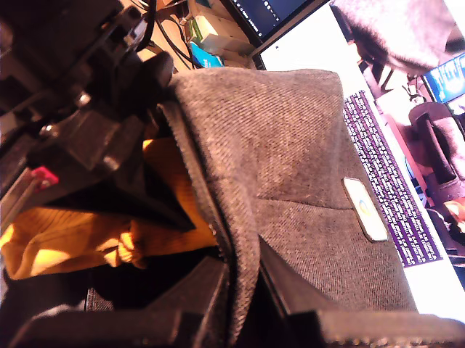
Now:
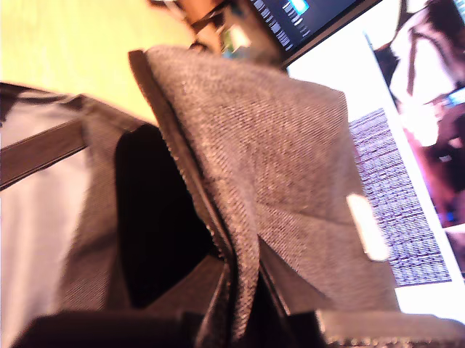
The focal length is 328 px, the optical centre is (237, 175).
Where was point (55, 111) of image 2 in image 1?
hidden
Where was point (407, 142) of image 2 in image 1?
[387, 124]
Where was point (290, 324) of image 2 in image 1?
on the gripper
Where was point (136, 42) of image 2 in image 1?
hidden
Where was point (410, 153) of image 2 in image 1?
[392, 134]
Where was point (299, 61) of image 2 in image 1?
[272, 49]
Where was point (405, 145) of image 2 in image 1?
[387, 127]
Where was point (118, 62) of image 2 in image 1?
hidden
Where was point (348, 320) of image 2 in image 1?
on the gripper
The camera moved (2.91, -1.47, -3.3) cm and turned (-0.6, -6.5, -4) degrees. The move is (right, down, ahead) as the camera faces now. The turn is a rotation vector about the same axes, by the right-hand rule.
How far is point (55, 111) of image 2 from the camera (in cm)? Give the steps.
Match in image 1: hidden, so can't triangulate
Depth ≈ 29.7 cm
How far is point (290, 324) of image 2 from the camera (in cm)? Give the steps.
Match in image 1: it moves with the camera, so can't triangulate
Depth ≈ 7.0 cm
